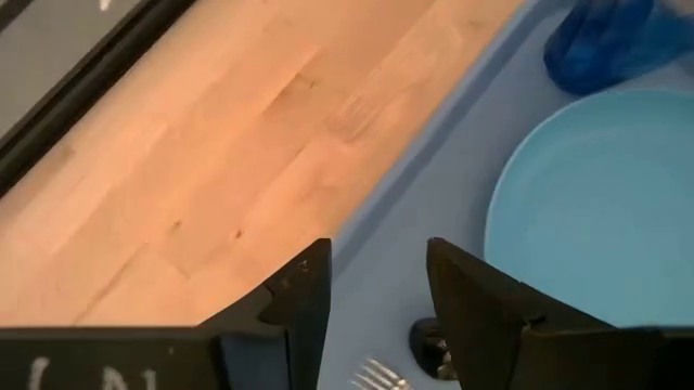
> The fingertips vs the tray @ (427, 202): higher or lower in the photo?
Lower
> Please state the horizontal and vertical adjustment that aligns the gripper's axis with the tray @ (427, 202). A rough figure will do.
0.05 metres to the right and 0.04 metres down
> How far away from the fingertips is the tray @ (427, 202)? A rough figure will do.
Around 0.18 metres
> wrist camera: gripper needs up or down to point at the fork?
Down
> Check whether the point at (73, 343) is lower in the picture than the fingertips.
Yes
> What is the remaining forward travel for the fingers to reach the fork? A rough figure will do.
Around 0.11 metres
